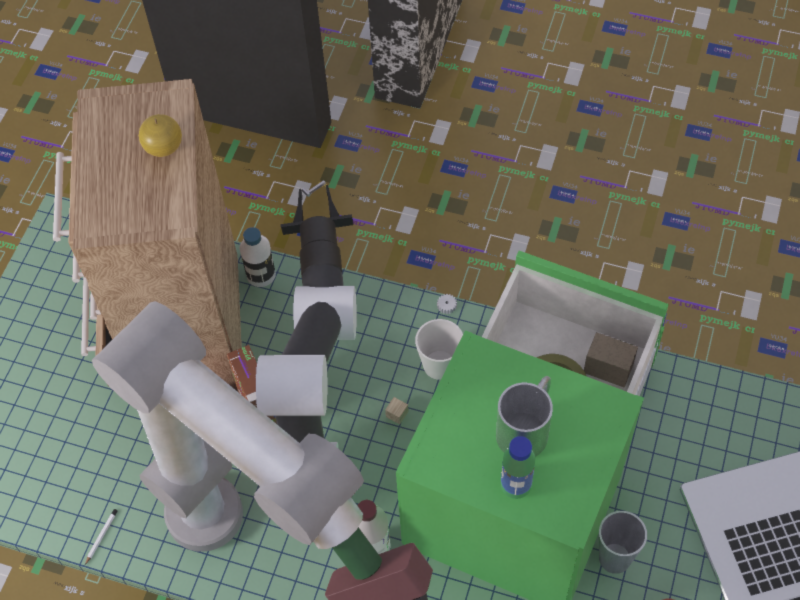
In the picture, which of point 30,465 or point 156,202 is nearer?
point 156,202

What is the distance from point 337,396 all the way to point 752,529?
2.354 ft

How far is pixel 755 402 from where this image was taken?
224.1 centimetres

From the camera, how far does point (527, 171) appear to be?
3.304 metres

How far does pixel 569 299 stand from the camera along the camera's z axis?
2.098 metres

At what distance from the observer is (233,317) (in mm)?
2238

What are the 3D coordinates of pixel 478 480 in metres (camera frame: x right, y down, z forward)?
(0.111, 0.255, 1.871)

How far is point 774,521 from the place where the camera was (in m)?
2.119

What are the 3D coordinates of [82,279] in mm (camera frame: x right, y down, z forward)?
(-578, -37, 2405)

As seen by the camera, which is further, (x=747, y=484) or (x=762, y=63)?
(x=762, y=63)

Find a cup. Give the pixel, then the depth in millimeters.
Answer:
[437,345], 2291 millimeters

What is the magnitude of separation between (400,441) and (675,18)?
5.931ft

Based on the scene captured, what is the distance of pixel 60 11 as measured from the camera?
3623 mm

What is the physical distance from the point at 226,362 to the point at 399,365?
30.7 cm

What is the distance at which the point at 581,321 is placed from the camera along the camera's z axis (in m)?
2.138

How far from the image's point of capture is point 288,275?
7.863ft

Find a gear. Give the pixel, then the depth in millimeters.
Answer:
(446, 304), 2342 millimeters

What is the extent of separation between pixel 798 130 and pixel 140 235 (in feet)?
6.713
